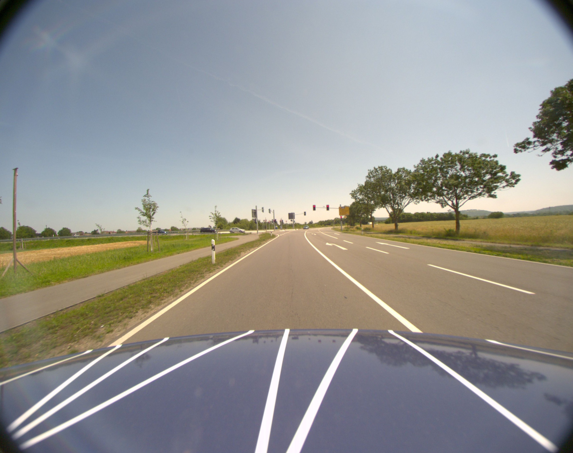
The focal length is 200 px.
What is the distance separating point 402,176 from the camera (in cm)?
3388

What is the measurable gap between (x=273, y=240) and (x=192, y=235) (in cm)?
3315

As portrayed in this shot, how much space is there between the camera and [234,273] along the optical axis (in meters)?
7.35

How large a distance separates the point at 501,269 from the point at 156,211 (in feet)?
63.6

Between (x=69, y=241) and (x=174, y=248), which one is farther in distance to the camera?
(x=69, y=241)

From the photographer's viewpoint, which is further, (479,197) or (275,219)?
(275,219)

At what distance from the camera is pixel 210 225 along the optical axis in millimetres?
78715

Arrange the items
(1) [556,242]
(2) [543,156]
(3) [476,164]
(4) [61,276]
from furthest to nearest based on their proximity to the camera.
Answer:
(3) [476,164], (1) [556,242], (2) [543,156], (4) [61,276]

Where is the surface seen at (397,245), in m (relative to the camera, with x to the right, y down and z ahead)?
(8.34, 1.25, 15.27)

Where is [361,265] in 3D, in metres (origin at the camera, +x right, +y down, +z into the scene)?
(2.91, 1.44, 7.97)

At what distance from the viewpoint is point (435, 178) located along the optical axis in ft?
80.0

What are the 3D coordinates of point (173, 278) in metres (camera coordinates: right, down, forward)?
(-3.94, 1.70, 6.97)

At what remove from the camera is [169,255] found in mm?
14471

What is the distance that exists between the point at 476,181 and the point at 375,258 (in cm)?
1835

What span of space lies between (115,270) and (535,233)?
99.1 feet

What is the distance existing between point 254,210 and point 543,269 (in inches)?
1556

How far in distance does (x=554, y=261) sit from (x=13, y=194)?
851 inches

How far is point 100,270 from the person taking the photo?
9725mm

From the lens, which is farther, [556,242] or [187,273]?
[556,242]

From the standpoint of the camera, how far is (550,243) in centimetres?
1378

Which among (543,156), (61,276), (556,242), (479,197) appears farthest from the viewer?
(479,197)

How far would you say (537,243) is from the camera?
14.3 meters

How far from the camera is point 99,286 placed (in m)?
6.97
